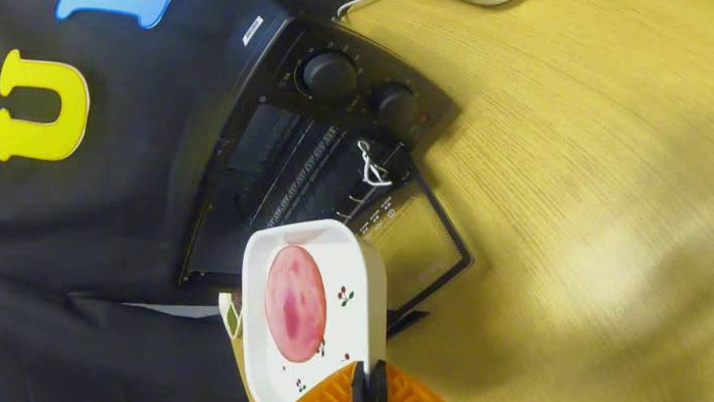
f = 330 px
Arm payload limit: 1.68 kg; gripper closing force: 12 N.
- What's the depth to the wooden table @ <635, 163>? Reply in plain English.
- The camera is 159 mm from the wooden table @ <635, 163>.
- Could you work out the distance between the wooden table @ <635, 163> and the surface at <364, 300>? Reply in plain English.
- 202 mm
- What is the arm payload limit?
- The arm payload limit is 1.68 kg.
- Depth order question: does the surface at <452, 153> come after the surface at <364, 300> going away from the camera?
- Yep
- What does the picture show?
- An orange gripper is by a white tray holding a pink oval object, in front of an open black toaster oven on a wooden table.
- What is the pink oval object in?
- The pink oval object is in the white tray with the small cherry-like pattern.
